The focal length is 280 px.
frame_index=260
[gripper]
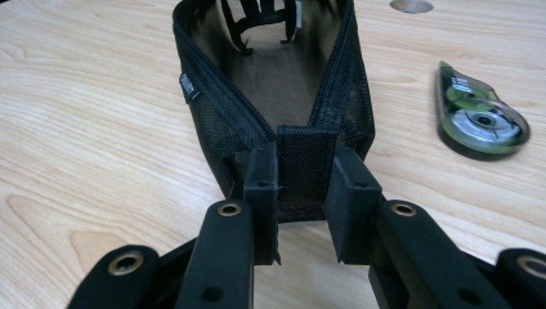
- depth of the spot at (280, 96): 22.8 centimeters.
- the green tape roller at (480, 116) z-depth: 18.2 centimeters.
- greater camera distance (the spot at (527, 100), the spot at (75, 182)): The spot at (527, 100).
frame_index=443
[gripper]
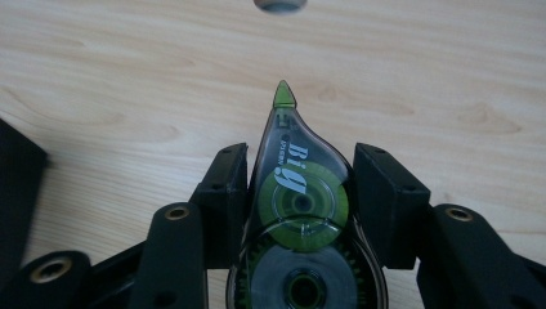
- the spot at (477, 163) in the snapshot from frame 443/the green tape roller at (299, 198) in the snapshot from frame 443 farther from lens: The spot at (477, 163) in the snapshot from frame 443.
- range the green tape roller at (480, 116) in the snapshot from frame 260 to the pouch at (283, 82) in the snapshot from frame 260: 14.4 centimeters.
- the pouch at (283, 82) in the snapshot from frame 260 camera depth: 23.9 centimeters.
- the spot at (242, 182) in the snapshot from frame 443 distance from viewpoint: 9.0 centimeters.
